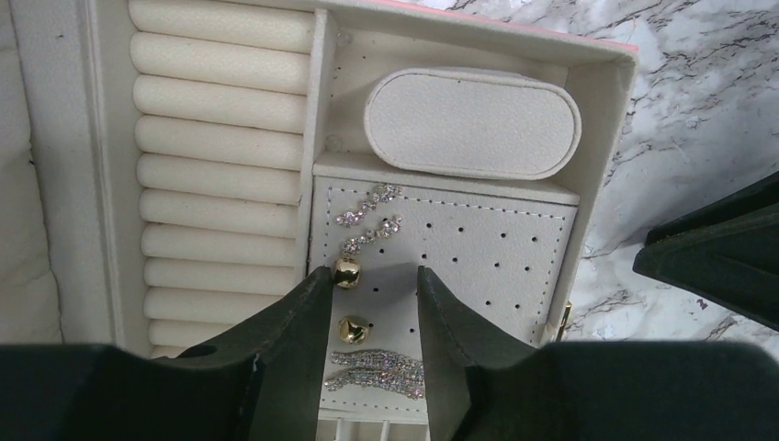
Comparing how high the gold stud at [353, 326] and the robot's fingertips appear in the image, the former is lower.
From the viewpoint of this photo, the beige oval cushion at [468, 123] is 12.8 cm away.
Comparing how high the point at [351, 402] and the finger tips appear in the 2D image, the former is lower.
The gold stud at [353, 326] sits 2.5 cm from the gripper's fingertips.
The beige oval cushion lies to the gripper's right.
